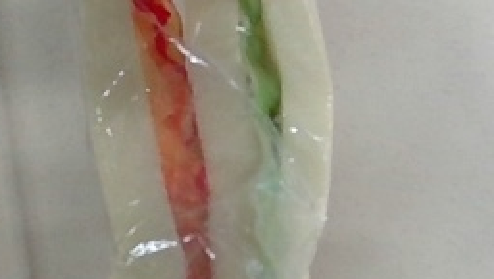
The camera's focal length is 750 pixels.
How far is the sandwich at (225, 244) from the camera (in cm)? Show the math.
Real size ≈ 3.8 cm
Opposite edges: (115, 260), (319, 232)
Size in pixels = √((319 − 115)² + (260 − 232)²) = 206 px
Distance from the camera = focal length × real size ÷ size in pixels = 750 × 3.8 ÷ 206 = 13.8 cm
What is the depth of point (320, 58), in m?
0.148
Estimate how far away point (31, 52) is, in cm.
21.9
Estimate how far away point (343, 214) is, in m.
0.230
